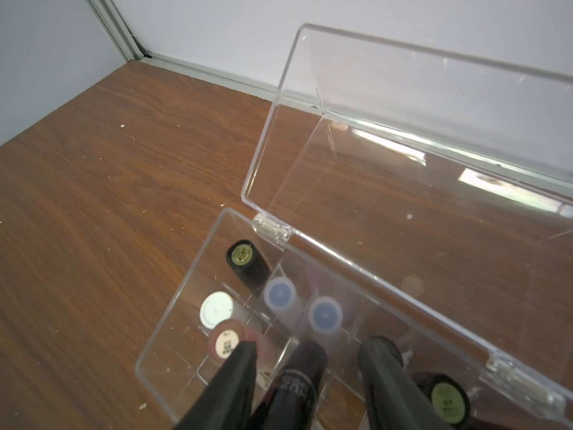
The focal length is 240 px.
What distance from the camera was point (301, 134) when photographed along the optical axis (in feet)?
1.094

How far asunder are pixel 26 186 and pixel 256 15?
0.376 m

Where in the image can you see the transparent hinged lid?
(427, 130)

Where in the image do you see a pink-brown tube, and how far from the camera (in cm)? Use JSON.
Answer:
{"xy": [227, 340], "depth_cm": 11.6}

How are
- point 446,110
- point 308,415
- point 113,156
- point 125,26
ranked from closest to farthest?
point 308,415 → point 446,110 → point 113,156 → point 125,26

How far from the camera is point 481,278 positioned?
19.9 cm

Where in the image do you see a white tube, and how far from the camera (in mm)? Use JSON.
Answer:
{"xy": [216, 308], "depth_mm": 147}

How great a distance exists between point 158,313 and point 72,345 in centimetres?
7.5

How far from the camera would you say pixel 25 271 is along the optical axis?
0.876ft

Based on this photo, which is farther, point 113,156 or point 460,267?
point 113,156

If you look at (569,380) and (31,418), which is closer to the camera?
(569,380)

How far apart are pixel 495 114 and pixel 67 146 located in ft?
1.855

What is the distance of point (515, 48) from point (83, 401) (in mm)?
447

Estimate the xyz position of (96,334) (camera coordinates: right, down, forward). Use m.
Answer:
(-0.168, 0.099, 0.221)

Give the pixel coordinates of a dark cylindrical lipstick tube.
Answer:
(302, 372)

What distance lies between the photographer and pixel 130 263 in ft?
0.840

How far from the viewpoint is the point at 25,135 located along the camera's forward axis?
0.411 metres

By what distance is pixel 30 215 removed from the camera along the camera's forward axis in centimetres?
31.1

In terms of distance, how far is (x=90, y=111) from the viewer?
1.414 feet

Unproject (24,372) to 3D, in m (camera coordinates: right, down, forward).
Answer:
(-0.219, 0.123, 0.212)

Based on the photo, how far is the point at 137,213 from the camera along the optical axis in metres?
0.293
